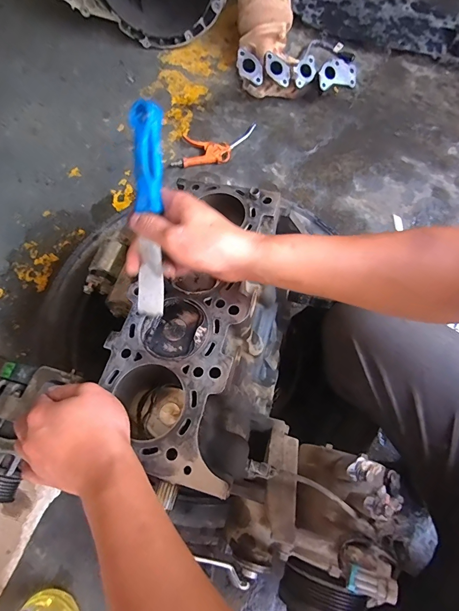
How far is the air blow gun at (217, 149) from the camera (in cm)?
85.6
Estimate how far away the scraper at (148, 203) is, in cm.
34.2
